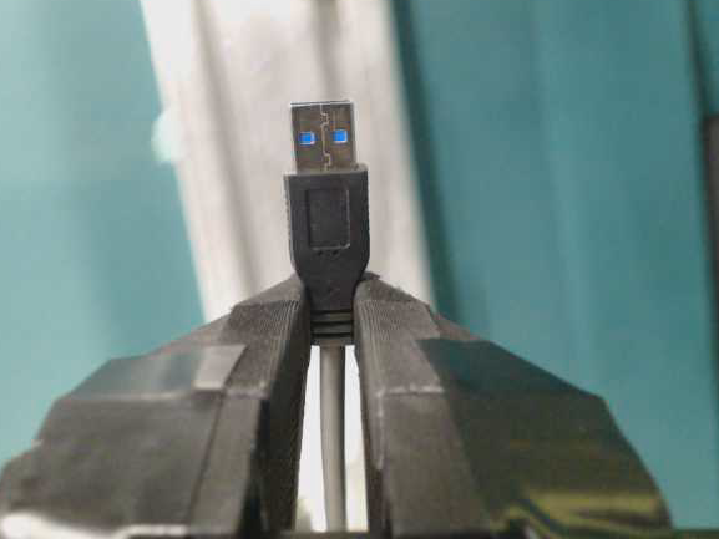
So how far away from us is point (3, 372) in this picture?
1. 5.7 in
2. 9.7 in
2
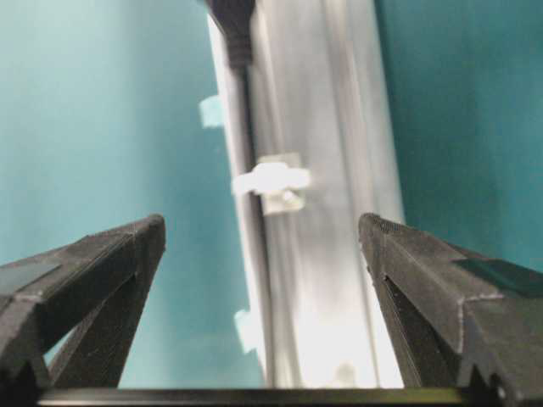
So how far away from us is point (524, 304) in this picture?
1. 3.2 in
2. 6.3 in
1
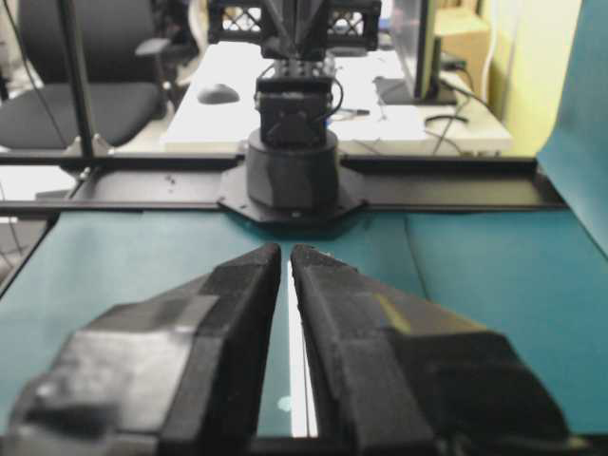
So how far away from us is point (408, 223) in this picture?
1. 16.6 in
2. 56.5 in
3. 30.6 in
3
